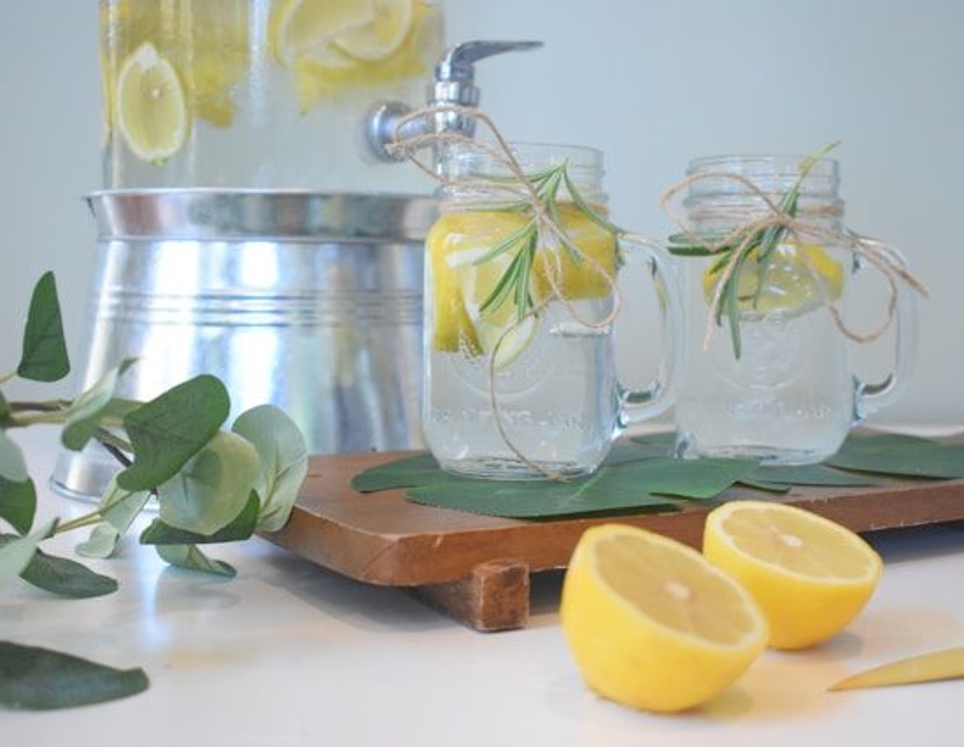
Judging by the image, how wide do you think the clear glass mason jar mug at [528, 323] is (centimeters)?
10.5 centimetres
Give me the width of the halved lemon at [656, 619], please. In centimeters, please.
5.5 centimetres
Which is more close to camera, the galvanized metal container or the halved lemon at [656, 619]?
The halved lemon
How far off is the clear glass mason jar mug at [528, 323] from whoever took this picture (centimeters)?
90.5 centimetres
